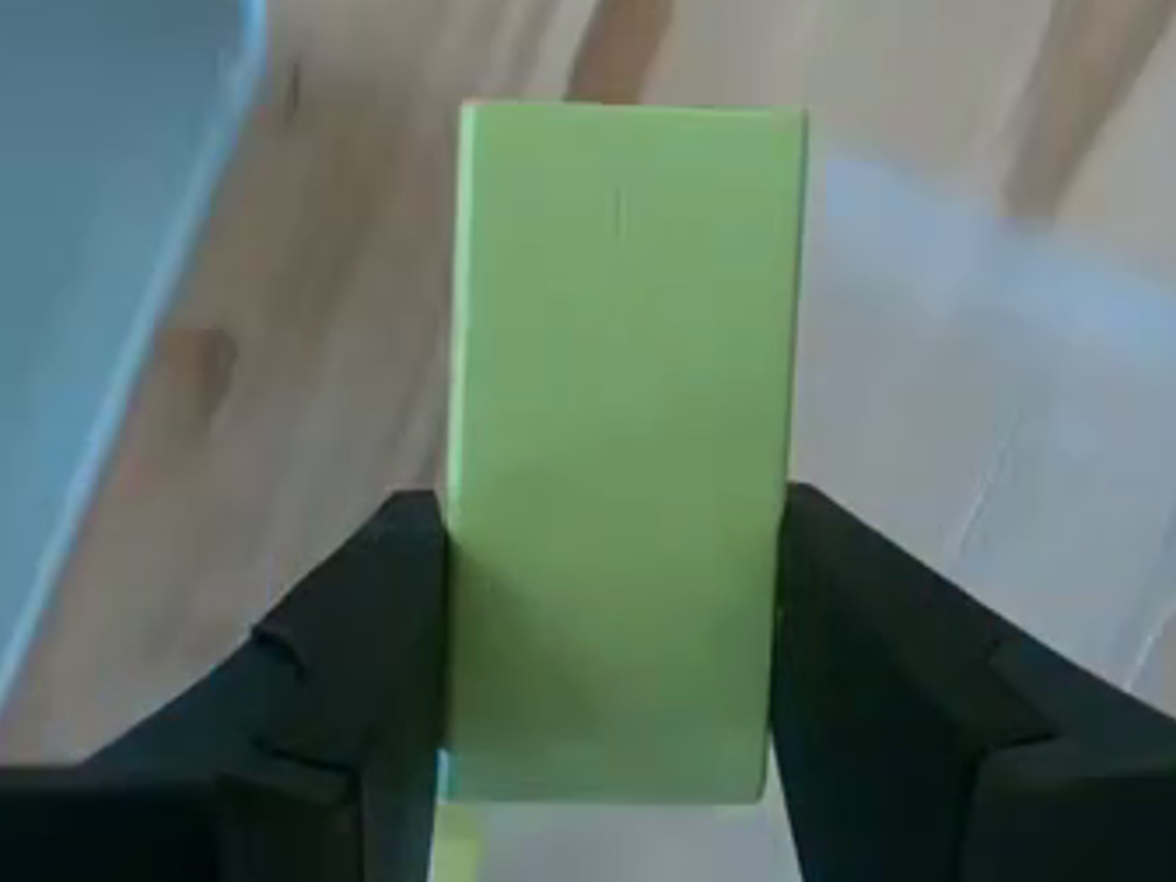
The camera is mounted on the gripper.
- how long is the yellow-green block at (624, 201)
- Around 5.9 centimetres.
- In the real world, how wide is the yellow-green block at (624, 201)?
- Around 2.8 centimetres.
